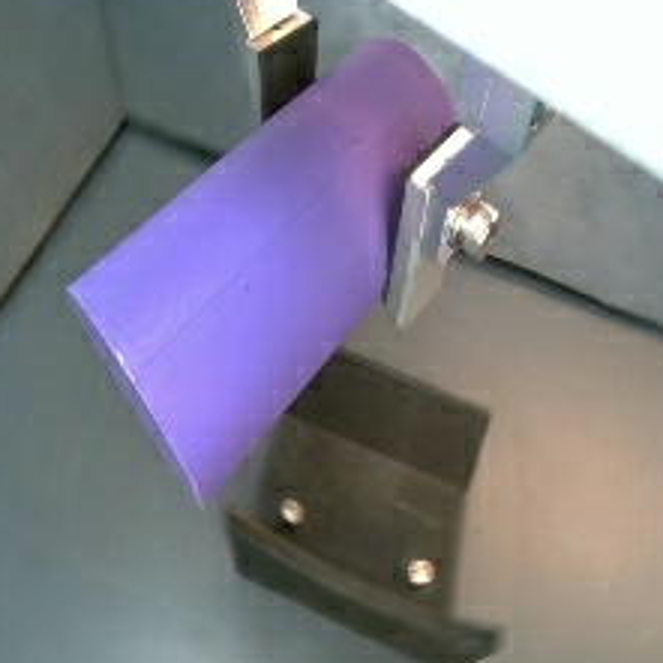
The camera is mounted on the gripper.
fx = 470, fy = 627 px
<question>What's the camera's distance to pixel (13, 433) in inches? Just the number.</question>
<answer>11.1</answer>
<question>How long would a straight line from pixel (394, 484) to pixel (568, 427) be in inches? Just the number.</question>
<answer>5.1</answer>
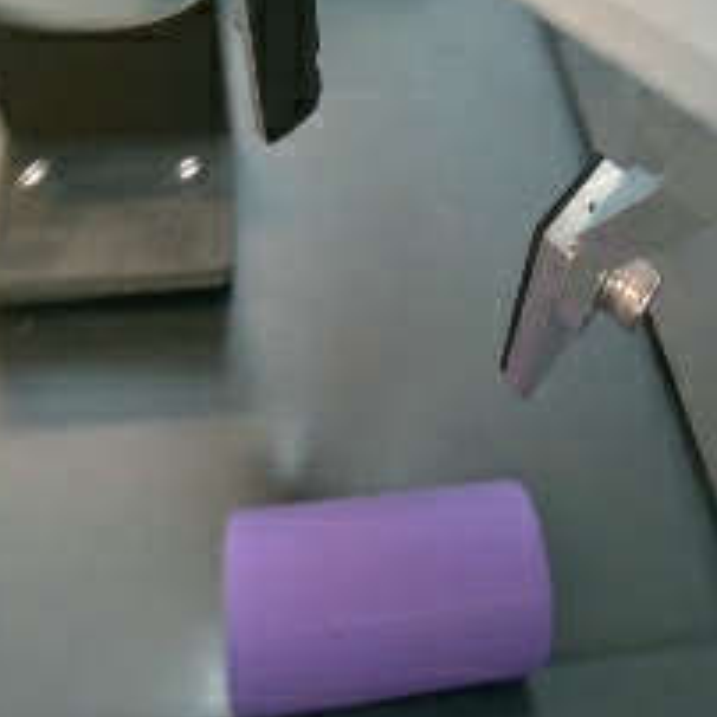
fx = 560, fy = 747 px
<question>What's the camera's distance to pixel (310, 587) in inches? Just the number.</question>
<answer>6.6</answer>
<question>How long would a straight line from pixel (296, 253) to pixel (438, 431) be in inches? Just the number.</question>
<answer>3.9</answer>
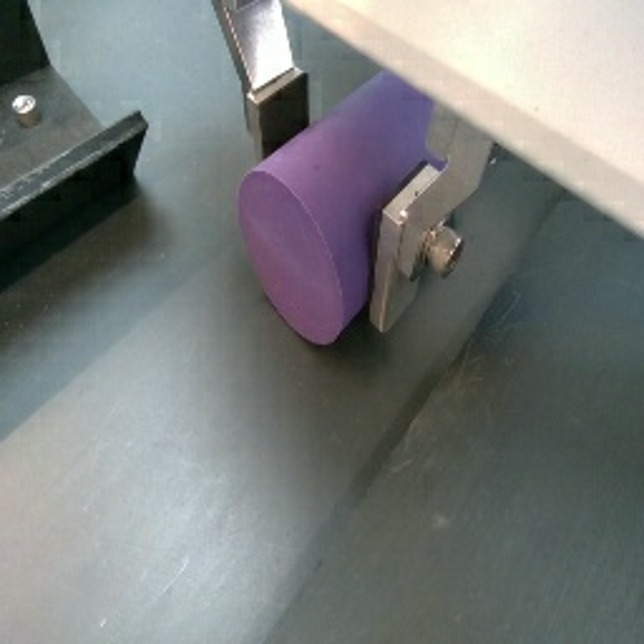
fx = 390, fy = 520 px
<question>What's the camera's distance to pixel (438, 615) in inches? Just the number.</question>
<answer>3.2</answer>
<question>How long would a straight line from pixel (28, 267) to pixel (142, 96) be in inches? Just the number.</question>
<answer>3.6</answer>
